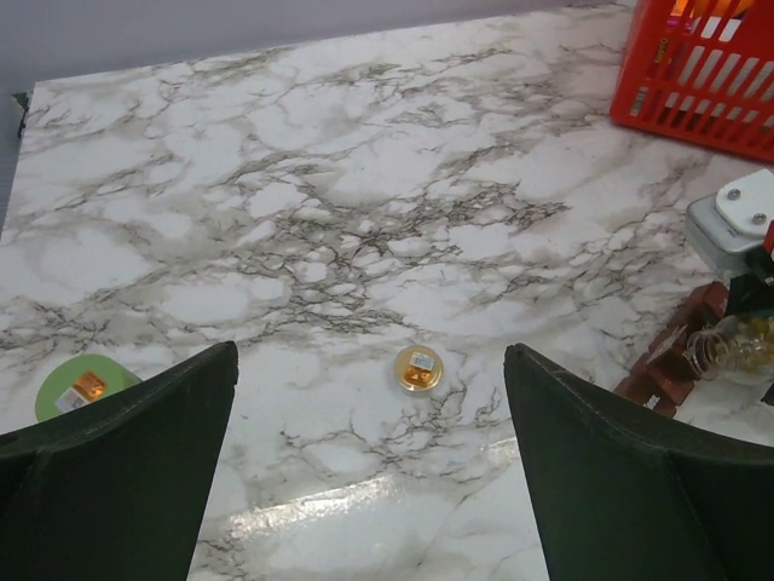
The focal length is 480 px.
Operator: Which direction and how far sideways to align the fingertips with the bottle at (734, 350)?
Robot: 24.9 cm right
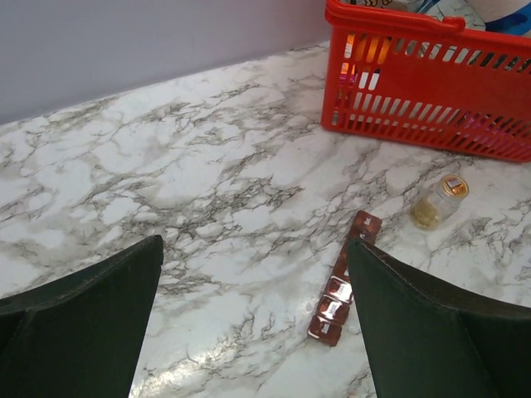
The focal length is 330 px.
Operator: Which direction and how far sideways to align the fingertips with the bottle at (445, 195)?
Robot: 24.7 cm right
